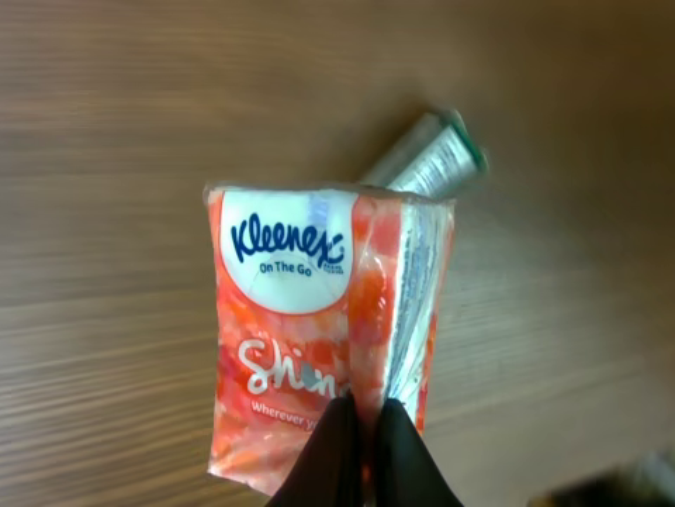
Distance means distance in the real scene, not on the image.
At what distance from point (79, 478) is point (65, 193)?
18.1 cm

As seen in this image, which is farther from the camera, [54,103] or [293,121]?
[293,121]

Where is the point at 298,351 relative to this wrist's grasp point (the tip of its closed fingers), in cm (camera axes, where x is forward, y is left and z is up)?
(0.1, 1.4, 1.4)

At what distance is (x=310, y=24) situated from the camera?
0.209 metres

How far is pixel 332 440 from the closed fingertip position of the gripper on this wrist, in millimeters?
24

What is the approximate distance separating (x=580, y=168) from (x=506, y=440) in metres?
0.256

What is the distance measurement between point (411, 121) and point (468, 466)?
32.2 cm

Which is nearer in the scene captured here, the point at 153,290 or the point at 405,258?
the point at 405,258

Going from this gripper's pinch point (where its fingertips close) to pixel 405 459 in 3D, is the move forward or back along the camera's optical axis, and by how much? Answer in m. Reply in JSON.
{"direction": "back", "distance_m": 0.029}

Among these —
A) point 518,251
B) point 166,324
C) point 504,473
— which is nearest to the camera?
point 166,324

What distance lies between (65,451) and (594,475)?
1.699ft

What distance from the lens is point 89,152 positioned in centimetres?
20.7

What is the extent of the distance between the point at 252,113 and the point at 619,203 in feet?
0.866

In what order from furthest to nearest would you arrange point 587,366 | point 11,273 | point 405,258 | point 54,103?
point 587,366, point 11,273, point 54,103, point 405,258

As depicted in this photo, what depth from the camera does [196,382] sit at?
0.278 m

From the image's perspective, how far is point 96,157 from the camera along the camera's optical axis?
20.8cm

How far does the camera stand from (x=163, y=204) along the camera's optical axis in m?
0.226

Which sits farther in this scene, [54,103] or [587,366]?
[587,366]

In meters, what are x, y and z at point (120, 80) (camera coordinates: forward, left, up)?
(0.198, 0.092, 0.073)

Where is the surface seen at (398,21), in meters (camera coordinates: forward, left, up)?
(0.219, -0.030, 0.112)

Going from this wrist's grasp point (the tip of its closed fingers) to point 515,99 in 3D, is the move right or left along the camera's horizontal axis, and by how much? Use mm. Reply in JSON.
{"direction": "right", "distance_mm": 96}

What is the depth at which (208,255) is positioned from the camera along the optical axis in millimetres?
244

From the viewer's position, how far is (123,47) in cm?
19.3

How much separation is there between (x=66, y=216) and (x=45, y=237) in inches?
0.56

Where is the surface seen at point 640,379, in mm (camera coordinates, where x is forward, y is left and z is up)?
(432, -302, -126)

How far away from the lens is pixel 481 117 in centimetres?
25.4

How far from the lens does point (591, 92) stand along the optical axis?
26.8cm
